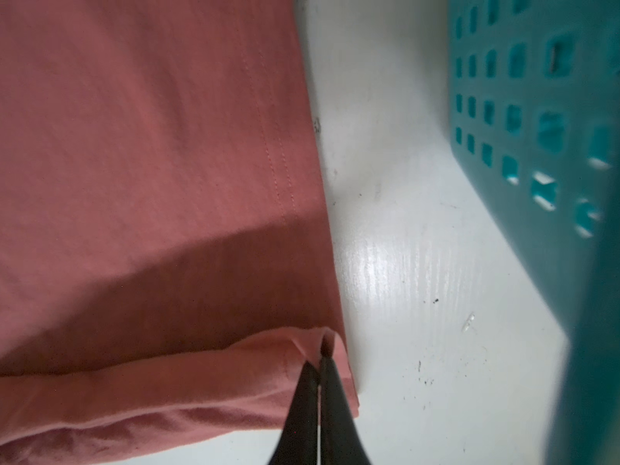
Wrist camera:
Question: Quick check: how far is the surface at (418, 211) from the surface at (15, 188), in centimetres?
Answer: around 18.3 cm

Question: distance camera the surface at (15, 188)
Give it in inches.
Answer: around 4.6 in

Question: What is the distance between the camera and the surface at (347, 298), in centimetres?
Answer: around 14.8 cm

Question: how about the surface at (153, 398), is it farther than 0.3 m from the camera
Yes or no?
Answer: no

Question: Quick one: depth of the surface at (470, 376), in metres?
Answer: around 0.177 m

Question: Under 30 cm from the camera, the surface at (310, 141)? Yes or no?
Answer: yes

